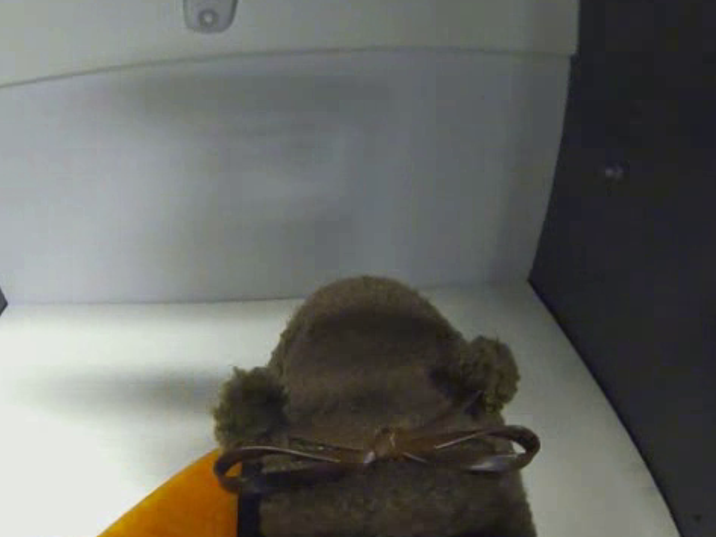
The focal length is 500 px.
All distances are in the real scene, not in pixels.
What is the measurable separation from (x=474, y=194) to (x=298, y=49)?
0.13 metres

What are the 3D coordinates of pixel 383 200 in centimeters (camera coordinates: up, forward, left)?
(4.2, 26.5, -1.4)

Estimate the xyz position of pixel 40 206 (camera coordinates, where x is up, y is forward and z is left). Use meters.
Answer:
(0.038, 0.237, 0.178)

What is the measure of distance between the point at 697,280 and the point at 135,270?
29.0 cm

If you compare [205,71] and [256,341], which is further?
[256,341]

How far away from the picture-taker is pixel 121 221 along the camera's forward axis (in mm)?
252

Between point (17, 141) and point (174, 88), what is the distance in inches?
3.81

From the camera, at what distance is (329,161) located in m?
0.24

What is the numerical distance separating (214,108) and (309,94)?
0.05 meters

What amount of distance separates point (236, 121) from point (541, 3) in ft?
0.56

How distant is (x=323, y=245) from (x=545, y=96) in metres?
0.16

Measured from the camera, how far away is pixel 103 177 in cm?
23.3

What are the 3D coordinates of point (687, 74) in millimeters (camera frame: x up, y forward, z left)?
(82, 151, -136)

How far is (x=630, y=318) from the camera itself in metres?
0.22

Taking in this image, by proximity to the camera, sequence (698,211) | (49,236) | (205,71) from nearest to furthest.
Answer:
(698,211) < (205,71) < (49,236)

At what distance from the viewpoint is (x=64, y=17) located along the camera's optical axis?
174mm

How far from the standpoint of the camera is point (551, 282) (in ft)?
0.94

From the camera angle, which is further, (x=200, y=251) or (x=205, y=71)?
(x=200, y=251)

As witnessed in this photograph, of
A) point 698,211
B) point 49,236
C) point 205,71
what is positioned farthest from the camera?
point 49,236

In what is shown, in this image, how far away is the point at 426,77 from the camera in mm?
223

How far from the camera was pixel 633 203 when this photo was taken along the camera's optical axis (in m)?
0.21

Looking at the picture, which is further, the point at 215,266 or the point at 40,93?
the point at 215,266

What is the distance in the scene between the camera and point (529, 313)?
291 millimetres
